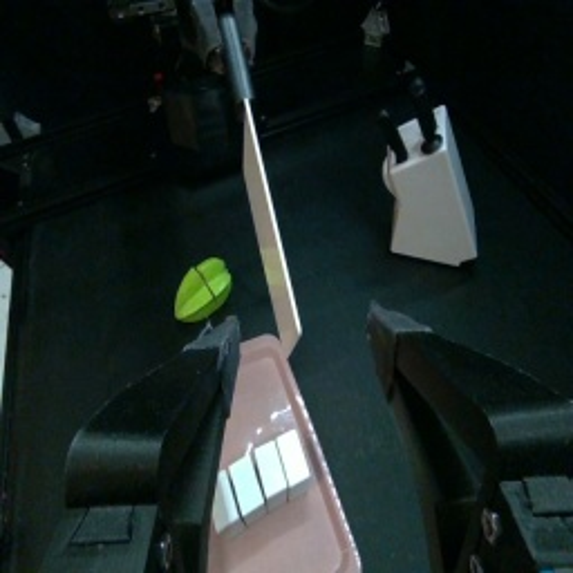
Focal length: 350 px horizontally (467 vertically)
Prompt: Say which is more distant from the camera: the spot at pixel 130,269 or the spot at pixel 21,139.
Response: the spot at pixel 21,139

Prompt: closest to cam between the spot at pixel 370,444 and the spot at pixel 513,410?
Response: the spot at pixel 513,410

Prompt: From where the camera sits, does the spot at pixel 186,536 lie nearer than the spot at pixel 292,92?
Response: yes

